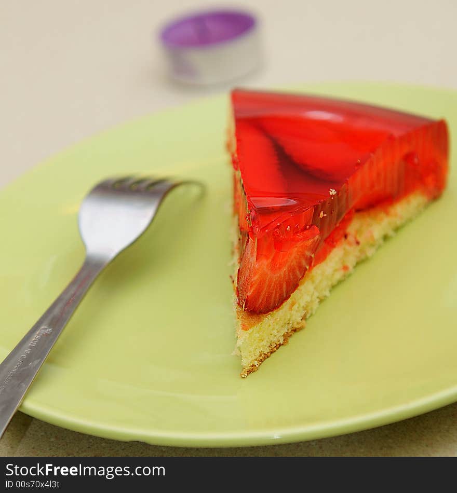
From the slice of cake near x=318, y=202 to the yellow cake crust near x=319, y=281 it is 2.9 centimeters.
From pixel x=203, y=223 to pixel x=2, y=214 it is 7.4 centimeters.
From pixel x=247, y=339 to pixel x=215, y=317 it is 2.3 centimeters.
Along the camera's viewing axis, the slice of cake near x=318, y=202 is 32.2 centimeters out.
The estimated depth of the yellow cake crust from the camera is 33.8 centimeters.
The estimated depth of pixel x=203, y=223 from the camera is 37.9 centimeters.
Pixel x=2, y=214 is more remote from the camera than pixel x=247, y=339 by 7.3 centimeters.
